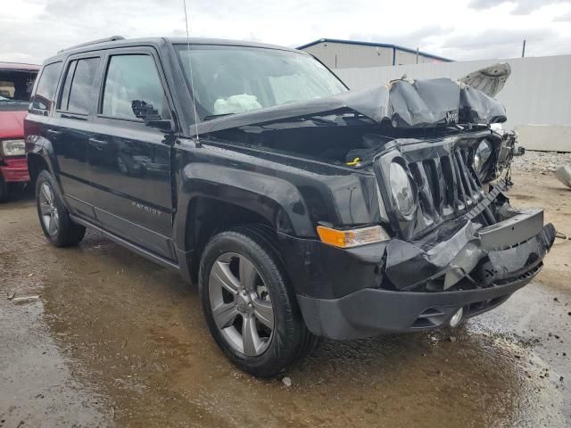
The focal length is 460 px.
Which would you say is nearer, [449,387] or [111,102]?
[449,387]

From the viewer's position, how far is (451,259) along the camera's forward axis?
2.05 meters

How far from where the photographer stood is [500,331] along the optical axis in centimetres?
315

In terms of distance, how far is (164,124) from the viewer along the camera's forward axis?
2.93 meters

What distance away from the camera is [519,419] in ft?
7.55

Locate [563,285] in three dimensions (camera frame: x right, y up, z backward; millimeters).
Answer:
(2358, -609, -3877)

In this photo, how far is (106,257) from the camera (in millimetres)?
4684

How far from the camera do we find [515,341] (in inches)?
119

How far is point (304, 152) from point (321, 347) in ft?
4.15

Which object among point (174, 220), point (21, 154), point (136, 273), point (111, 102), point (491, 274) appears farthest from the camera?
point (21, 154)

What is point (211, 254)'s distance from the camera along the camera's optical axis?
264 centimetres

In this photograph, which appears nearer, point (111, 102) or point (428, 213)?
point (428, 213)

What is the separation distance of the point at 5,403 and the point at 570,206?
6853 millimetres

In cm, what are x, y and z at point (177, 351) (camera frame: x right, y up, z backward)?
(-69, -88, -292)

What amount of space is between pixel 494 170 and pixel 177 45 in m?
2.39

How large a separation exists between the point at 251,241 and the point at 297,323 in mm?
483

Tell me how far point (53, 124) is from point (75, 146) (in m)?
0.58

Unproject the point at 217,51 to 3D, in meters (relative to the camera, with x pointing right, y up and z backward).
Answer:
(-0.49, 1.17, -3.29)

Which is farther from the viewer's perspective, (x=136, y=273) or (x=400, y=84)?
(x=136, y=273)

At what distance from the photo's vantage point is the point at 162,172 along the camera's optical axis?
2.95 meters

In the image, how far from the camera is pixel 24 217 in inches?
250

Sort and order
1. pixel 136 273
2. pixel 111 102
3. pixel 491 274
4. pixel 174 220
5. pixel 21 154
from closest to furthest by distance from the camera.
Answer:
pixel 491 274 < pixel 174 220 < pixel 111 102 < pixel 136 273 < pixel 21 154

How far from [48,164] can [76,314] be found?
1.81 m
